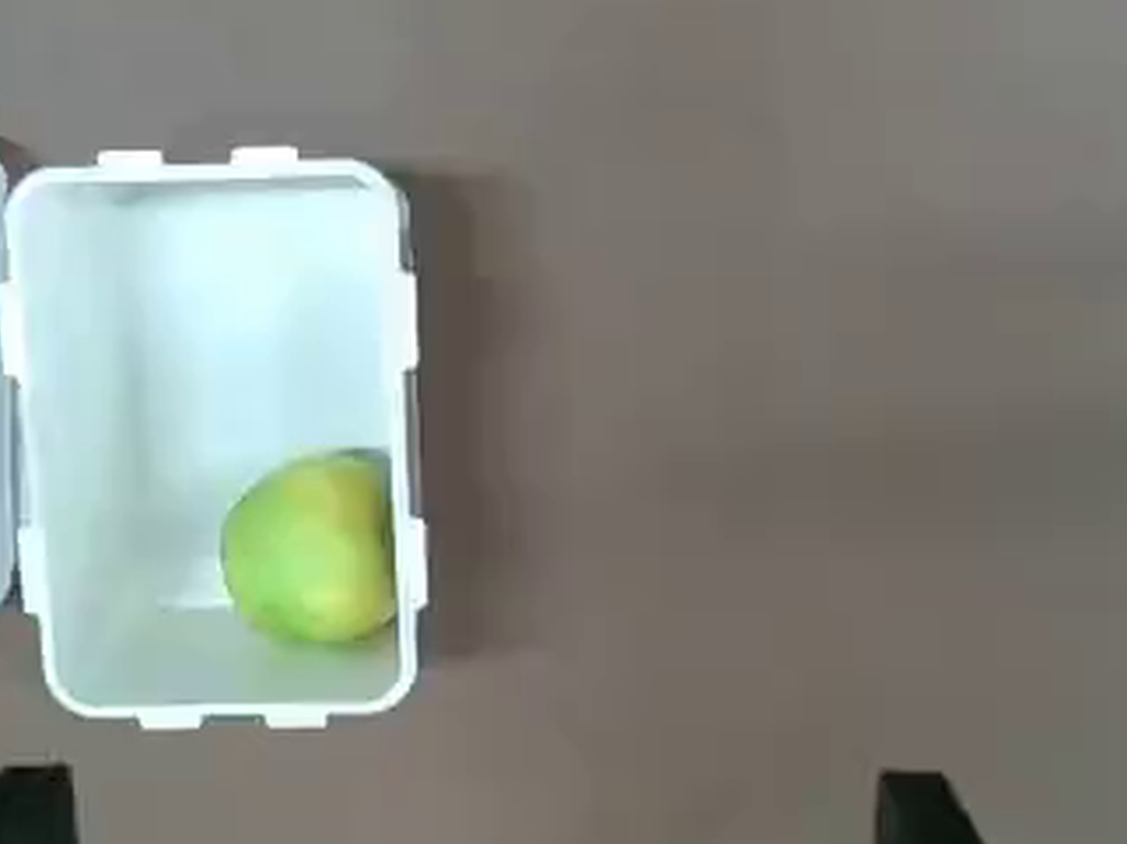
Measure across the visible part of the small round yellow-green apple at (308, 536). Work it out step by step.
Physical size ≈ 7.9 cm
Opposite edges: (308, 457), (308, 642)
Apparent size = 642 − 457 = 185 px
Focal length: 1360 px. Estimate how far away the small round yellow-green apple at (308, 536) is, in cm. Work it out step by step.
Distance from the camera = focal length × physical size ÷ apparent size = 1360 × 7.9 ÷ 185 = 58.1 cm
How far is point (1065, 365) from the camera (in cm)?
62.1
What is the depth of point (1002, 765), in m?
0.650
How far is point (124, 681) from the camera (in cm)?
56.0
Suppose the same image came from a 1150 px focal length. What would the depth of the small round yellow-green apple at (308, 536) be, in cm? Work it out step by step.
Distance from the camera = focal length × physical size ÷ apparent size = 1150 × 7.9 ÷ 185 = 49.1 cm
